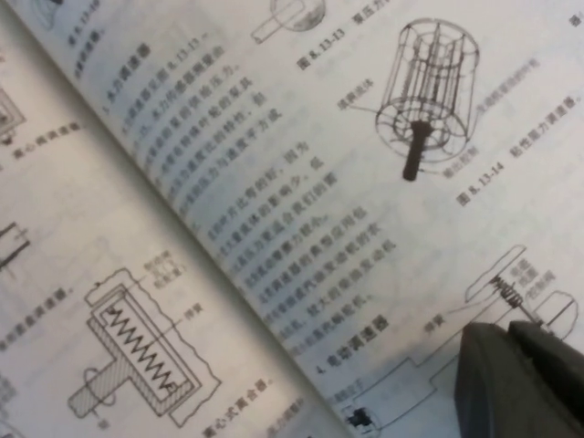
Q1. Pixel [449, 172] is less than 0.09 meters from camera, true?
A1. No

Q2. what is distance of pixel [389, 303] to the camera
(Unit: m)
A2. 0.127 meters

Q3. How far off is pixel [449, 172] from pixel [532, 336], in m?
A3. 0.040 meters

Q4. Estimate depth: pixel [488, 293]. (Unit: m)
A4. 0.124 meters

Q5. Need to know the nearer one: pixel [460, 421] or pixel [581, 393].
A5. Pixel [581, 393]

